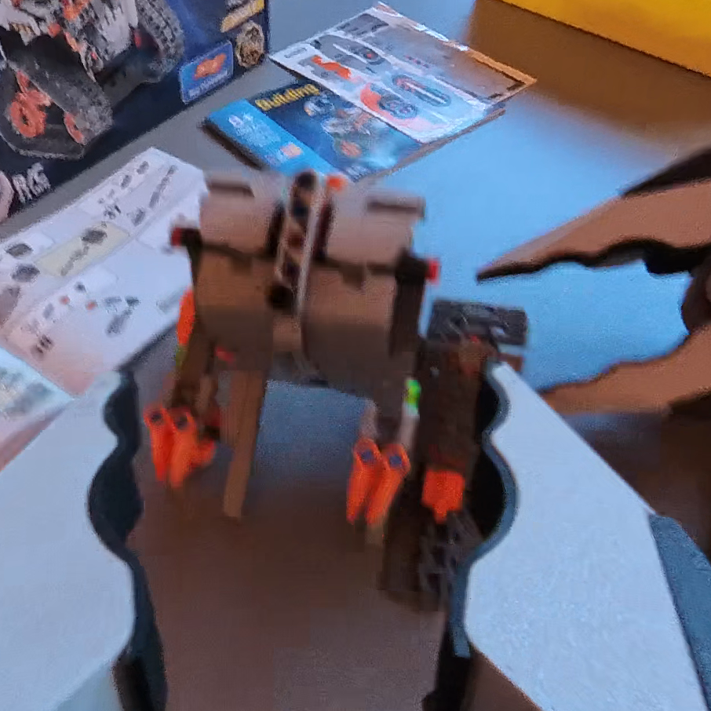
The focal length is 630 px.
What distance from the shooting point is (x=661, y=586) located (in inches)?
3.10

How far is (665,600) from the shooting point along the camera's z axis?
77mm

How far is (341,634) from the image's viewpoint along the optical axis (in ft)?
0.811

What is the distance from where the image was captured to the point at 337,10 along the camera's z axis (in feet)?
1.924

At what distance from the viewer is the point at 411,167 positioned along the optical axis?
1.479 feet

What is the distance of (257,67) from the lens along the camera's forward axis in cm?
52.3

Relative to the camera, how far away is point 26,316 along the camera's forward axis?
1.095ft
